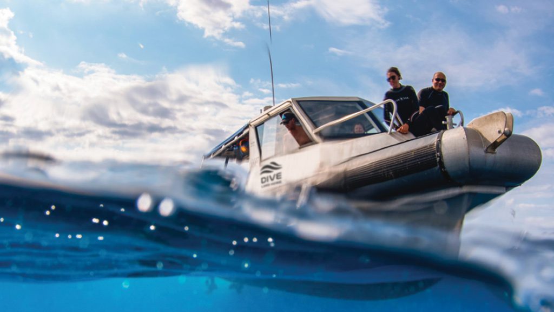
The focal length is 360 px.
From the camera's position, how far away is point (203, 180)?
5477 mm

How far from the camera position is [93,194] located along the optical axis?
487 centimetres

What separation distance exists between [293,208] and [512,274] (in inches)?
150

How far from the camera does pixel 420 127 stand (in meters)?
5.25

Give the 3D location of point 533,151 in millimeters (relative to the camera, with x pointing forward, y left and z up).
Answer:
(4336, -3103, 49)

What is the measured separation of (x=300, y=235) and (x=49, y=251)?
4274 millimetres

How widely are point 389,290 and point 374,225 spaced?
103 inches

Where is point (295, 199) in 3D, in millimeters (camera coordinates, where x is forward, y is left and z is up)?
(5004, -253, -608)

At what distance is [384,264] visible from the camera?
18.4ft

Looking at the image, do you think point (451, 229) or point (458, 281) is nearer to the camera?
point (451, 229)

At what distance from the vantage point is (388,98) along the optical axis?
569 cm

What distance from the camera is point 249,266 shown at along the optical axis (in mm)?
6297

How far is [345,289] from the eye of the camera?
6.67m

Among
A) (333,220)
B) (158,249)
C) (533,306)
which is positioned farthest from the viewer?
(533,306)

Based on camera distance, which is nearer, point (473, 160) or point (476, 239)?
point (473, 160)

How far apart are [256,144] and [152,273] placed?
3481mm

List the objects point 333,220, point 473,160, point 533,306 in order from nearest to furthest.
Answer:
point 473,160, point 333,220, point 533,306

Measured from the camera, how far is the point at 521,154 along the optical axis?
424 cm

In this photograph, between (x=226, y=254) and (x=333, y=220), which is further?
(x=226, y=254)

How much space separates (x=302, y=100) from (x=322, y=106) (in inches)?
14.0

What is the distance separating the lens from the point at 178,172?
5098 mm

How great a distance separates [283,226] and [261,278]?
2.32 meters

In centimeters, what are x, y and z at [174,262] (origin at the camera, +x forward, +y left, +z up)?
(639, 183, -189)
